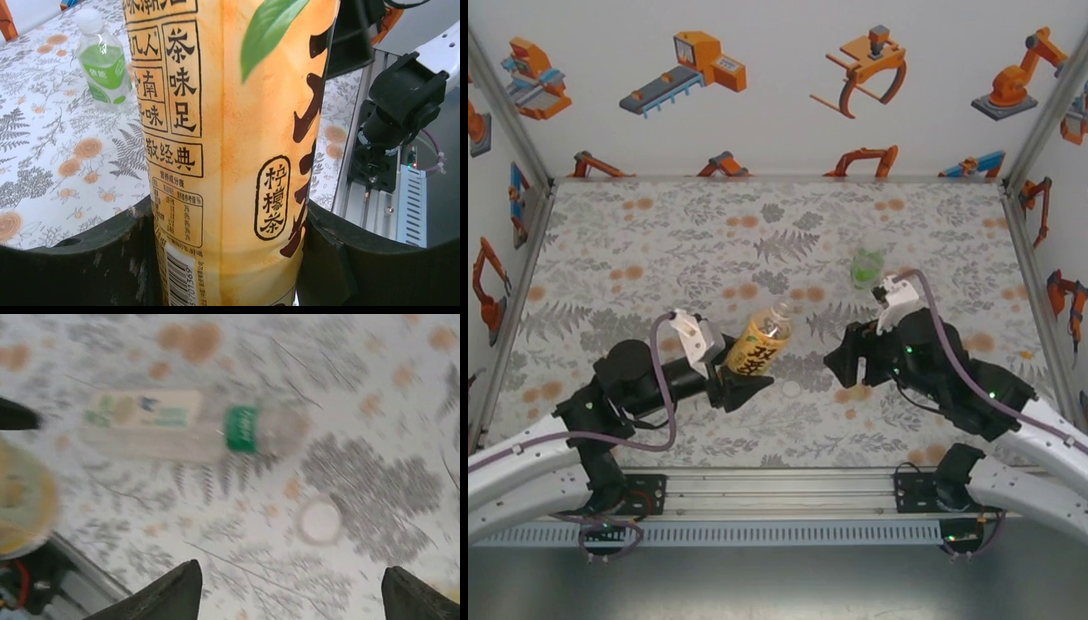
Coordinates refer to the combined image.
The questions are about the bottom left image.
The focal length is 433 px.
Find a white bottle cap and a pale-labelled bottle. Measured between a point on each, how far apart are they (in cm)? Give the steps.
White bottle cap: pixel (320, 520), depth ≈ 36.4 cm
Pale-labelled bottle: pixel (163, 422), depth ≈ 36.6 cm
Gap in the image plane ≈ 15.7 cm
Depth gap = 36.6 − 36.4 = 0.2 cm
Straight-line distance = √(gap in the image plane² + depth gap²) = √(15.7² + 0.2²) = 15.7 cm
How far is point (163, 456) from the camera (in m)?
0.424
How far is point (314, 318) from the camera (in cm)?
40.0
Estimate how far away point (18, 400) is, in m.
0.540
